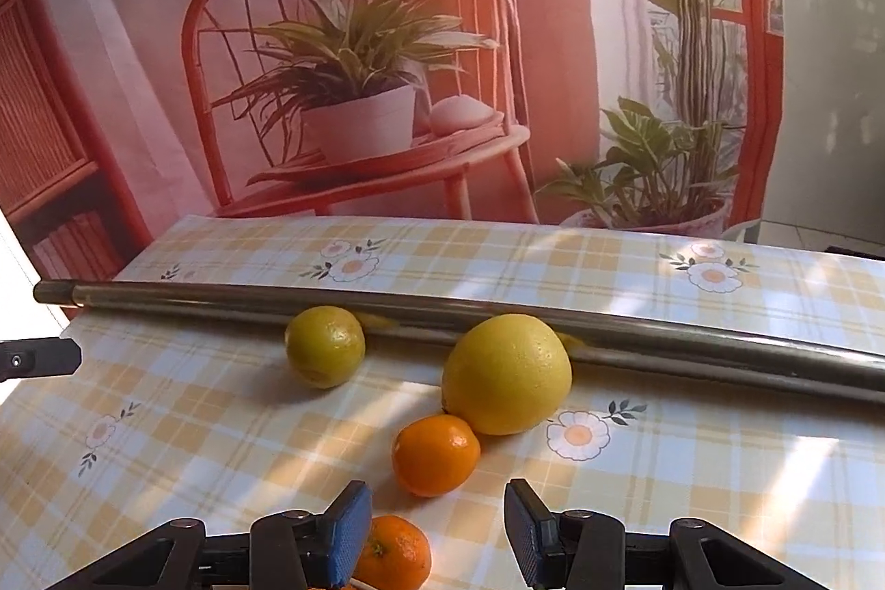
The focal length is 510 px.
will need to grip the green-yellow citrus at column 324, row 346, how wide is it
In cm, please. About 4.4cm across.
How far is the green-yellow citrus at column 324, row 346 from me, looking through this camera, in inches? I'd say 10.6in.
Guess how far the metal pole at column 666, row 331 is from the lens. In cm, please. 23.8cm, roughly.
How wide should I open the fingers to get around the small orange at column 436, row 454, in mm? Probably around 39mm.
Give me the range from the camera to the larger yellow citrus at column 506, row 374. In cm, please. I'd estimate 21.9cm.
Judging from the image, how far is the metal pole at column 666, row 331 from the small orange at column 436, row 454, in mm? It comes to 130mm.
